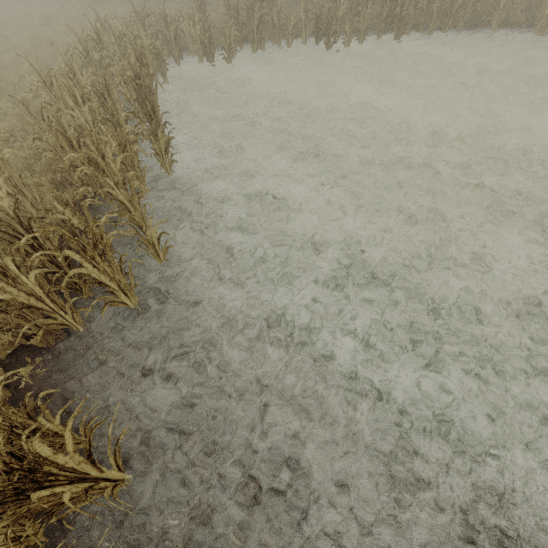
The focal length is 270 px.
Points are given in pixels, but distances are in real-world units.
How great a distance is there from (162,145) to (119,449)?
5928 mm

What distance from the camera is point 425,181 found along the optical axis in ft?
21.2

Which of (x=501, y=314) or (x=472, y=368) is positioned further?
(x=501, y=314)

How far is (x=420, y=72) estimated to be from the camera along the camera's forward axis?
10336 mm

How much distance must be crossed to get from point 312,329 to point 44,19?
2631cm

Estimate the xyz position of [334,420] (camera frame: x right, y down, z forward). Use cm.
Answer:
(77, 186, 347)

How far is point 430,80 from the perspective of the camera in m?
9.94

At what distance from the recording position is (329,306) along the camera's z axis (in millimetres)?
4488

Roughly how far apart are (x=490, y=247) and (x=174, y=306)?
19.2 ft

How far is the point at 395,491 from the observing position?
304cm

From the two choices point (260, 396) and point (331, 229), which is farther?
point (331, 229)

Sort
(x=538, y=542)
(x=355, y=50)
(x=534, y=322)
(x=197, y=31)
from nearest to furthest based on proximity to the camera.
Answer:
(x=538, y=542), (x=534, y=322), (x=197, y=31), (x=355, y=50)

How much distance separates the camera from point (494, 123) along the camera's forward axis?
316 inches

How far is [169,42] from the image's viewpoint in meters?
11.0

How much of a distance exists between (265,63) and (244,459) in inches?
545

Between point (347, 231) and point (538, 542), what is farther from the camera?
point (347, 231)

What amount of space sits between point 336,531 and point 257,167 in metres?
6.93

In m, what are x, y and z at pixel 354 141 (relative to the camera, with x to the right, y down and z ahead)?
(2.25, -3.71, 7.69)

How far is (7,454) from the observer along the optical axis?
2.56 metres

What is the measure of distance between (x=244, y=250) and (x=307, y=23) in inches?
469

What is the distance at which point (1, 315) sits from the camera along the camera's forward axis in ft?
11.8

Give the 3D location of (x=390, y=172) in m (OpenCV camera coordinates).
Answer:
(2.87, -2.49, 6.73)

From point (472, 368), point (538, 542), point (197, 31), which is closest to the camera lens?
point (538, 542)
